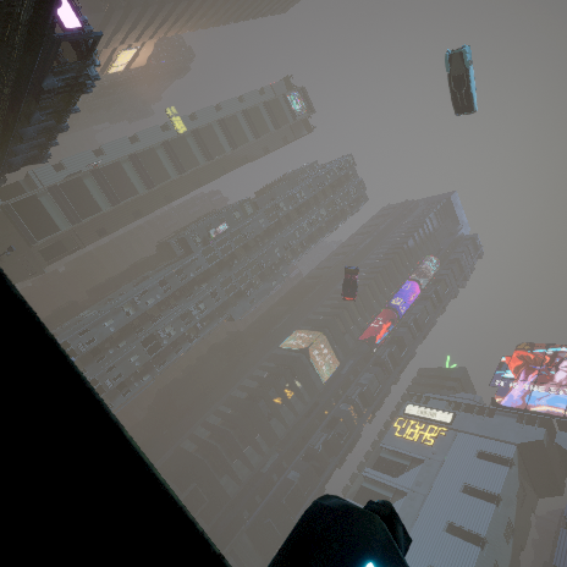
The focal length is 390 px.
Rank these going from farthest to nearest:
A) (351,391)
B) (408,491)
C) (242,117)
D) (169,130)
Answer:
(351,391), (242,117), (169,130), (408,491)

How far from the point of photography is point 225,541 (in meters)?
60.7

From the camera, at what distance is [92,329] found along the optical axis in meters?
52.4

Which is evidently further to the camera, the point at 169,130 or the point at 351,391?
the point at 351,391

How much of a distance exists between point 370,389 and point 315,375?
11.8 meters

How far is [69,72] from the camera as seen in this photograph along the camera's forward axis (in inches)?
725

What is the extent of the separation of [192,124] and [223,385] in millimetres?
47917

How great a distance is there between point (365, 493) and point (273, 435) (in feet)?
58.3

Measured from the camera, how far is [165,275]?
58.3m

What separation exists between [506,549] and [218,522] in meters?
41.0

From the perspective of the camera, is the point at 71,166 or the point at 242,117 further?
the point at 242,117

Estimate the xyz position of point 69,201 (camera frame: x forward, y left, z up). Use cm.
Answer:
(5374, 2874, 1124)

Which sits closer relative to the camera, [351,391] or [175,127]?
[175,127]

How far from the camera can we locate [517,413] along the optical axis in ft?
202

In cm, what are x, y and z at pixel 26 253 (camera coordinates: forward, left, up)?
(5513, 3491, 424)

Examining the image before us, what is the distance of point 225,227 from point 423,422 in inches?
1920

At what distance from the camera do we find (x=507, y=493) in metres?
54.4

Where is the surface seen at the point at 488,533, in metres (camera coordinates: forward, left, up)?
(50.15, -26.11, -31.64)

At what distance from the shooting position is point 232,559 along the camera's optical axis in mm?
60922

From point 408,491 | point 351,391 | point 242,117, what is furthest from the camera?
point 351,391

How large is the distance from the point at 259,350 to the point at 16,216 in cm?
4716

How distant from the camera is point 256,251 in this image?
70.7m

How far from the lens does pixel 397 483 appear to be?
62.0 m
